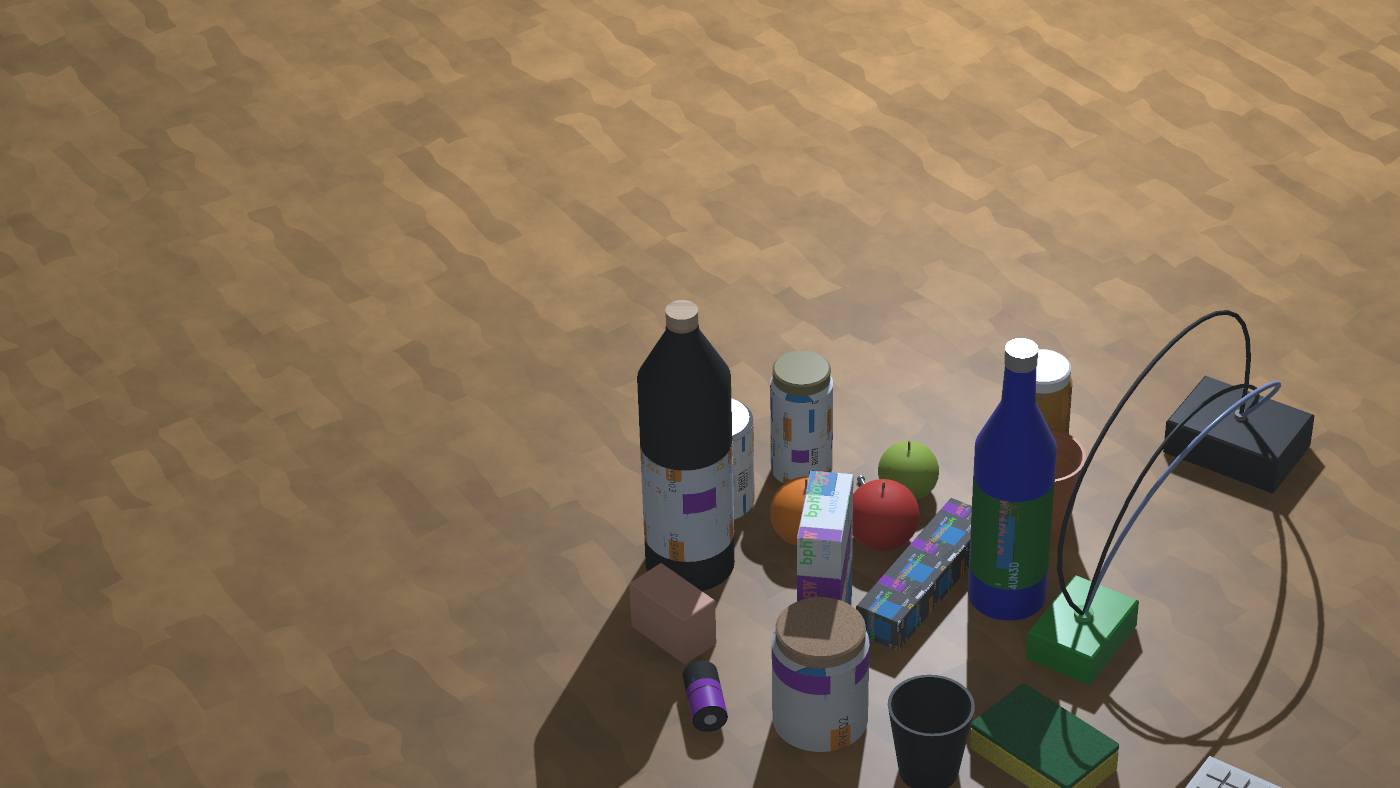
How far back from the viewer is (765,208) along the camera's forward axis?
130.75 inches

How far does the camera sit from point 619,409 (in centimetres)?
304.0

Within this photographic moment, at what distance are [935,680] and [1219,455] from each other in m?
0.49

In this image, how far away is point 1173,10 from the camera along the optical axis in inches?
143.28

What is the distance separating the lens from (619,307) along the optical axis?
3179 mm

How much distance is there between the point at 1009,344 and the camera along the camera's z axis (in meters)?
2.62

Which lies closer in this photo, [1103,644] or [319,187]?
[1103,644]

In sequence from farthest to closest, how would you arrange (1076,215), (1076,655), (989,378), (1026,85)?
(1026,85) → (1076,215) → (989,378) → (1076,655)

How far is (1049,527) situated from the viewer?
8.953ft

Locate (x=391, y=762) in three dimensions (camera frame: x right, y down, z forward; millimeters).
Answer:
(-282, 337, 2646)

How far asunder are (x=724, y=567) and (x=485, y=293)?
54.5cm

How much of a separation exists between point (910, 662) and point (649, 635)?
0.819 feet

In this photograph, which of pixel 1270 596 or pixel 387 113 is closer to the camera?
pixel 1270 596

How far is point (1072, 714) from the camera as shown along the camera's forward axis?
2.63 m

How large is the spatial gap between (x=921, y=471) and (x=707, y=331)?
36.8 centimetres

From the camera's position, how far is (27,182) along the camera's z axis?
11.143ft

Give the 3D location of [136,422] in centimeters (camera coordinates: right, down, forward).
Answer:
(-59.2, 3.0, 304.1)
